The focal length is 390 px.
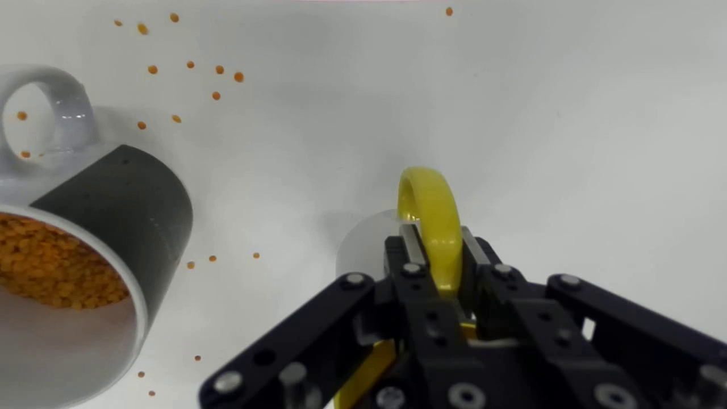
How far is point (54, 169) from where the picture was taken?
154 millimetres

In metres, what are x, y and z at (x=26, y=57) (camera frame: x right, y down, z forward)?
(-0.165, -0.073, 0.194)

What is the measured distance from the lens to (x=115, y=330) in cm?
18.4

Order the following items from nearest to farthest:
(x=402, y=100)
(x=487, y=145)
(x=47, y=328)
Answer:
(x=47, y=328) < (x=402, y=100) < (x=487, y=145)

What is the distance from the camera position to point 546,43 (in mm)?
245

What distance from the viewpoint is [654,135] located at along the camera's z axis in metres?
0.28

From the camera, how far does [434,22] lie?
0.744ft

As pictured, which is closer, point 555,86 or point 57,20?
point 57,20

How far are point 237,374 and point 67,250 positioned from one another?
0.14 meters

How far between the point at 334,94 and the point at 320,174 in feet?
0.16

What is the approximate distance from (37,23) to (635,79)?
1.163 feet

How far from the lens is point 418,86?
0.24 meters

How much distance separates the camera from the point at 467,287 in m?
0.14

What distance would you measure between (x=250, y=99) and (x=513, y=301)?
0.584 ft

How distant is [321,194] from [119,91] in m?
0.12

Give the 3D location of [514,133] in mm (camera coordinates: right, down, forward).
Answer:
(106, -47, 262)

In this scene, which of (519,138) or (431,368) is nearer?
(431,368)

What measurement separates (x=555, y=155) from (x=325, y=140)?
0.16m

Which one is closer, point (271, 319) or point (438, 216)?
point (438, 216)

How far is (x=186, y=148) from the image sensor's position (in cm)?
22.4

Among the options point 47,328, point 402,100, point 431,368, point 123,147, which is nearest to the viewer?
point 431,368

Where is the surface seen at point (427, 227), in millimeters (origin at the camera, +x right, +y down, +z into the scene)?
(28, 9, 153)

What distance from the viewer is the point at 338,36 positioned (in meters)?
0.22
